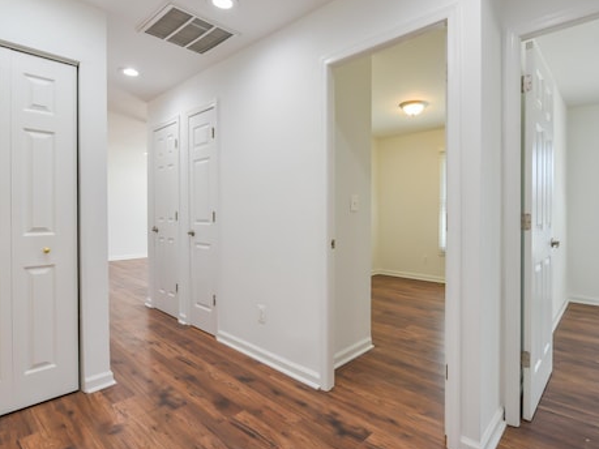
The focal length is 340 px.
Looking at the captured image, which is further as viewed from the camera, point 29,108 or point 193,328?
point 193,328

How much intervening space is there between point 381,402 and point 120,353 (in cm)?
221

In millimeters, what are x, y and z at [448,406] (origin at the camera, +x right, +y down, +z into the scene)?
(763, 921, 1674)

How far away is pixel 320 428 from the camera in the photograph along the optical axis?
1896 millimetres

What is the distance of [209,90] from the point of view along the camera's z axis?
3.31 m

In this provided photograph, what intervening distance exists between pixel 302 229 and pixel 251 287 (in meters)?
0.80

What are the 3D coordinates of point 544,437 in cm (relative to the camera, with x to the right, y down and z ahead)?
(132, 114, 171)

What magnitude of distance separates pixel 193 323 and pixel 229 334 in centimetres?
67

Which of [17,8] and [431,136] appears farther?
[431,136]

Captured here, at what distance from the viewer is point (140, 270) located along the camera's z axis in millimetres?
6859

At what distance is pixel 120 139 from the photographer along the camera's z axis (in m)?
7.84

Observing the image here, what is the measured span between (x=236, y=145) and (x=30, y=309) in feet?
5.83

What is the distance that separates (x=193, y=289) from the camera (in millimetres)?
3611

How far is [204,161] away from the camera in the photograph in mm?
3380

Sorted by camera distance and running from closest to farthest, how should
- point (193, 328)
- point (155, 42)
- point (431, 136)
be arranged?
point (155, 42)
point (193, 328)
point (431, 136)

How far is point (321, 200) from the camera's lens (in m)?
2.26

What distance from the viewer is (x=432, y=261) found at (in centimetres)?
565

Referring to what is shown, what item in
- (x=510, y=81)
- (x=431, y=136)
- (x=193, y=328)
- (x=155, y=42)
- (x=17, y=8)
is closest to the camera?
(x=510, y=81)

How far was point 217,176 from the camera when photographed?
320cm

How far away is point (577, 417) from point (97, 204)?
331 cm

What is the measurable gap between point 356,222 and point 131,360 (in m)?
2.13

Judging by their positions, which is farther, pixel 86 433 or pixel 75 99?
pixel 75 99

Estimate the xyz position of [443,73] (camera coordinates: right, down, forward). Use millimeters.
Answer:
(1502, -1571, 3299)
